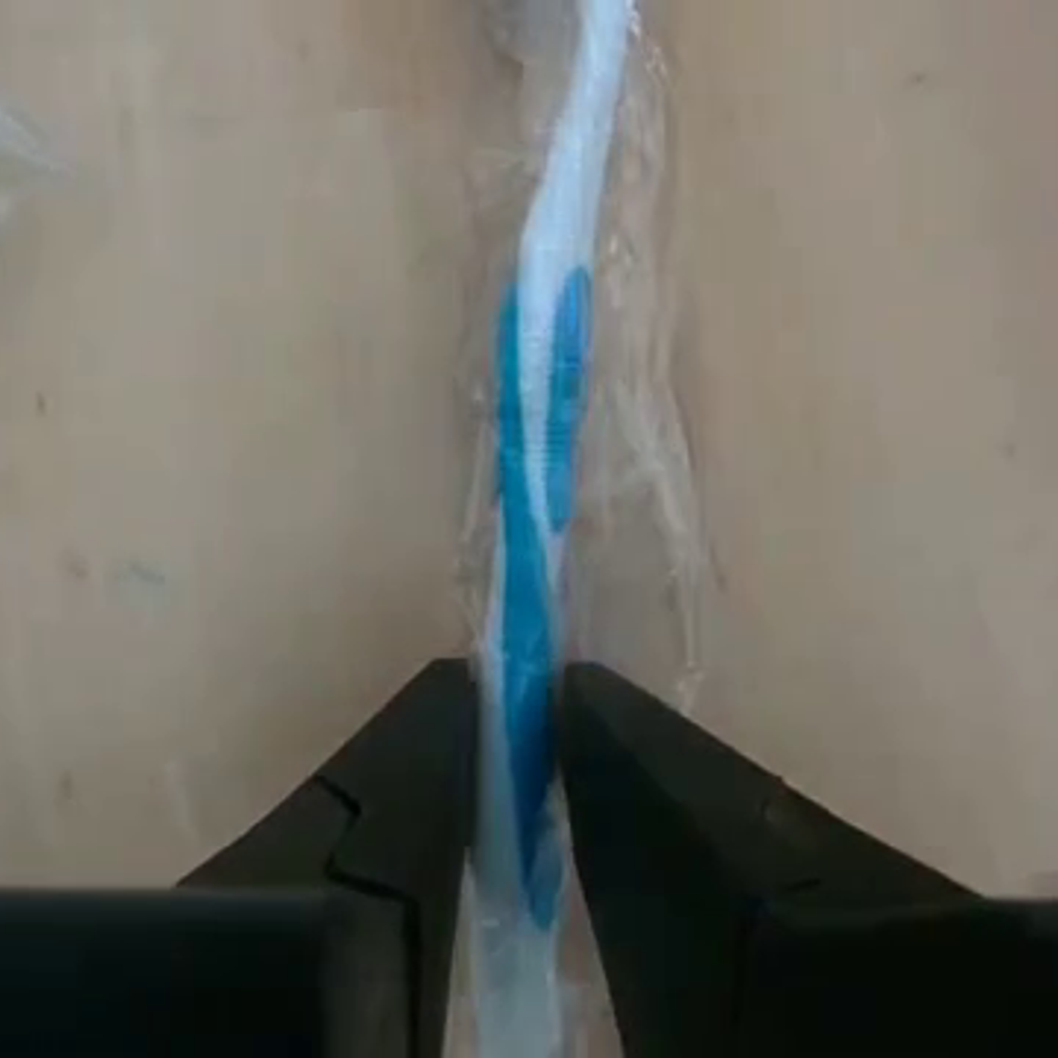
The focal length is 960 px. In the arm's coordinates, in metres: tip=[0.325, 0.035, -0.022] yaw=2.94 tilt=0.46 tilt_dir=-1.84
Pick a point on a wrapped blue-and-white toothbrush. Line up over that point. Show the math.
Wrapped blue-and-white toothbrush: pixel (539, 468)
Where the gripper would land: (540, 701)
Gap right in the picture ≈ -0.003 m
Gap up in the picture ≈ 0.023 m
Picture right, in the arm's axes = (cos(yaw), sin(yaw)) = (cos(2.94), sin(2.94)) = (-0.980, 0.200)
Picture up, in the arm's axes = (-sin(yaw), cos(yaw)) = (-0.200, -0.980)
Move = gap right × picture right + gap up × picture up = -0.003 × (-0.980, 0.200) + 0.023 × (-0.200, -0.980) = (-0.002, -0.023) m
Target = tip + move = (0.325, 0.035) + (-0.002, -0.023) = (0.323, 0.012) m
Length of the move = √((-0.002)² + (-0.023)²) = 0.023 m
Lined up before moving (within 0.02 m)? 0.023 ≥ 0.02, so no
